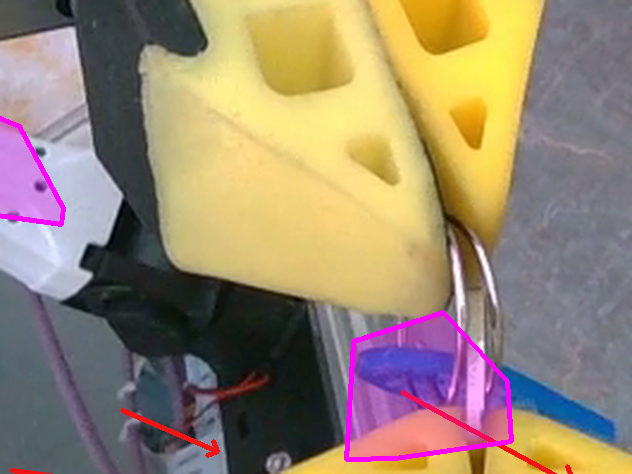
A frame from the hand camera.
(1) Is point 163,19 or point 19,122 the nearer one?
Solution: point 163,19
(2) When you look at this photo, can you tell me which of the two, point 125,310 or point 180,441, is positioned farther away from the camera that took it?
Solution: point 180,441
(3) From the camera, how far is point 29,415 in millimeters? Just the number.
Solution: 684
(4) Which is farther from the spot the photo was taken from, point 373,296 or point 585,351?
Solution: point 585,351
